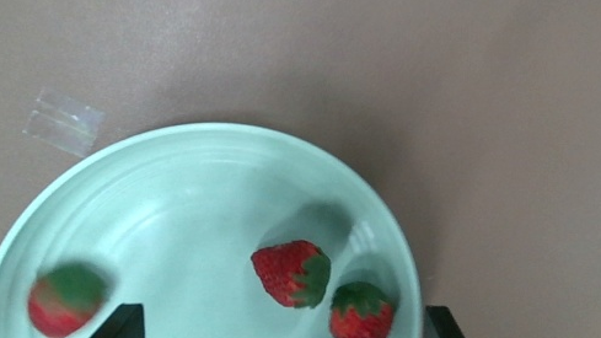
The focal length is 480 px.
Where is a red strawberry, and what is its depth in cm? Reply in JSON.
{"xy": [294, 271], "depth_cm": 21.6}
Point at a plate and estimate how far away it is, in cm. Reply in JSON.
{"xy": [171, 209], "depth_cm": 22.9}
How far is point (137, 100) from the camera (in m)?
0.23
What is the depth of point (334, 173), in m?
0.23
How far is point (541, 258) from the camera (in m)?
0.27
